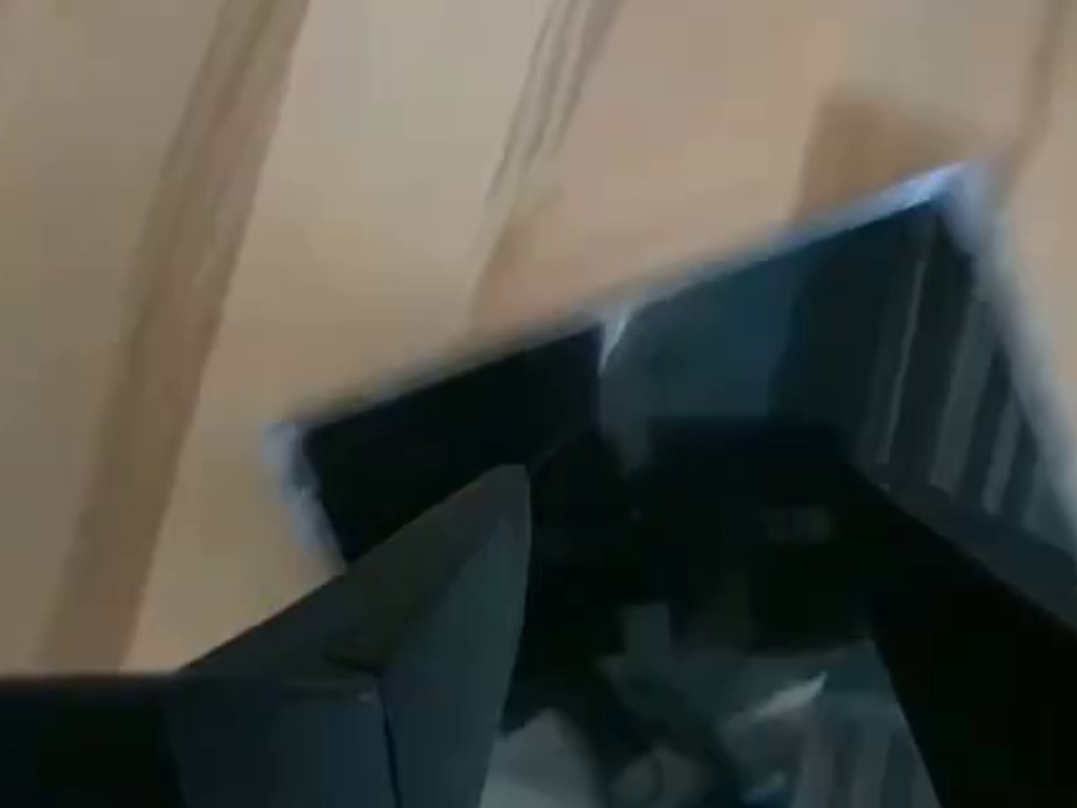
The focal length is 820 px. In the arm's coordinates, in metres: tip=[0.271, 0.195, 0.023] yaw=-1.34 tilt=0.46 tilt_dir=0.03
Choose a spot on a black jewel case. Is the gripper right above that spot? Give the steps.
Black jewel case: pixel (812, 378)
Spot straight below the gripper: (658, 478)
Gap right in the picture ≈ 0.027 m
Gap up in the picture ≈ 0.017 m
Picture right, in the arm's axes = (cos(yaw), sin(yaw)) = (cos(-1.34), sin(-1.34)) = (0.229, -0.973)
Picture up, in the arm's axes = (-sin(yaw), cos(yaw)) = (0.973, 0.229)
Move = gap right × picture right + gap up × picture up = 0.027 × (0.229, -0.973) + 0.017 × (0.973, 0.229) = (0.023, -0.022) m
Goal = tip + move = (0.271, 0.195) + (0.023, -0.022) = (0.294, 0.173) m
Distance to move = √(0.023² + (-0.022)²) = 0.032 m
Lined up (within 0.02 m)? 0.032 ≥ 0.02, so no
